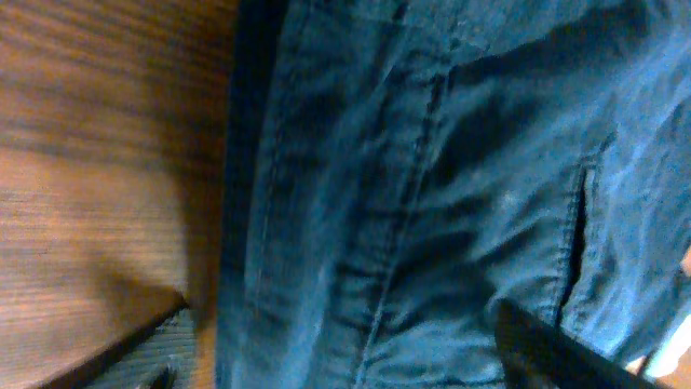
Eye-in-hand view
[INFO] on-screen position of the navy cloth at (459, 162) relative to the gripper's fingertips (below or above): above
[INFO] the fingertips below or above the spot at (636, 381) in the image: above
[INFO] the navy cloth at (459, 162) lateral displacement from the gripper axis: right 3.5 cm
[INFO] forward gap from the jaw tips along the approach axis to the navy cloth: 2.9 cm
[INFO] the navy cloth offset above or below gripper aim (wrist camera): up 3.4 cm
